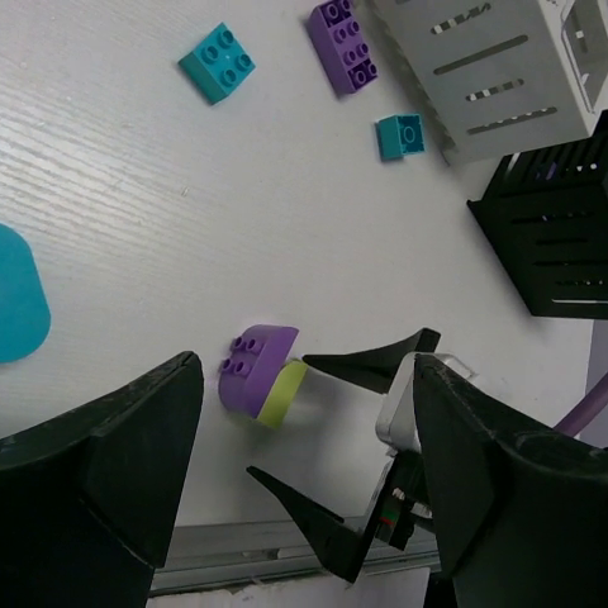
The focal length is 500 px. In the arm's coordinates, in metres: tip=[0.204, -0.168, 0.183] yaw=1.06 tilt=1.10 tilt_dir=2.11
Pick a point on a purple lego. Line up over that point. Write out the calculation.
Purple lego: pixel (335, 31)
Spot straight below the gripper: (99, 338)
Error right in the picture ~ 0.150 m
Error up in the picture ~ 0.215 m
Picture right, in the arm's axes = (cos(yaw), sin(yaw)) = (cos(1.06), sin(1.06)) = (0.489, 0.872)
Picture up, in the arm's axes = (-sin(yaw), cos(yaw)) = (-0.872, 0.489)
Move = error right * picture right + error up * picture up = 0.150 * (0.489, 0.872) + 0.215 * (-0.872, 0.489) = (-0.114, 0.236) m
Goal = tip + move = (0.204, -0.168) + (-0.114, 0.236) = (0.090, 0.068) m
Length of the move = sqrt((-0.114)**2 + 0.236**2) = 0.262 m
Lined up before moving (within 0.02 m)? 0.262 >= 0.02, so no
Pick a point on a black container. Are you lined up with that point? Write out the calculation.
Black container: pixel (570, 214)
Spot straight below the gripper: (99, 338)
Error right in the picture ~ 0.376 m
Error up in the picture ~ 0.102 m
Picture right, in the arm's axes = (cos(yaw), sin(yaw)) = (cos(1.06), sin(1.06)) = (0.489, 0.872)
Picture up, in the arm's axes = (-sin(yaw), cos(yaw)) = (-0.872, 0.489)
Move = error right * picture right + error up * picture up = 0.376 * (0.489, 0.872) + 0.102 * (-0.872, 0.489) = (0.095, 0.378) m
Goal = tip + move = (0.204, -0.168) + (0.095, 0.378) = (0.299, 0.210) m
Length of the move = sqrt(0.095**2 + 0.378**2) = 0.390 m
Lined up (within 0.02 m)? 0.390 >= 0.02, so no
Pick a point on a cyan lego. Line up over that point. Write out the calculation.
Cyan lego: pixel (219, 63)
Spot straight below the gripper: (99, 338)
Error right in the picture ~ 0.060 m
Error up in the picture ~ 0.163 m
Picture right, in the arm's axes = (cos(yaw), sin(yaw)) = (cos(1.06), sin(1.06)) = (0.489, 0.872)
Picture up, in the arm's axes = (-sin(yaw), cos(yaw)) = (-0.872, 0.489)
Move = error right * picture right + error up * picture up = 0.060 * (0.489, 0.872) + 0.163 * (-0.872, 0.489) = (-0.113, 0.132) m
Goal = tip + move = (0.204, -0.168) + (-0.113, 0.132) = (0.091, -0.036) m
Length of the move = sqrt((-0.113)**2 + 0.132**2) = 0.174 m
Lined up before moving (within 0.02 m)? 0.174 >= 0.02, so no
